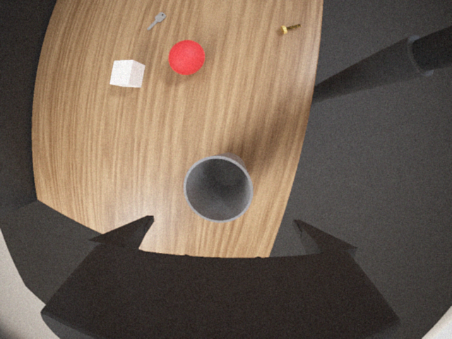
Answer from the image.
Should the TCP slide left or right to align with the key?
left
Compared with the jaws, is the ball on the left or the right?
left
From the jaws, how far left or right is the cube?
left by 15.9 cm
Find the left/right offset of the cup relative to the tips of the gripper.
left by 0.9 cm
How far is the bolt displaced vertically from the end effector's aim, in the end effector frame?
up by 23.3 cm
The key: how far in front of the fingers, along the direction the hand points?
20.8 cm
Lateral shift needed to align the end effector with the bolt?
right by 10.4 cm
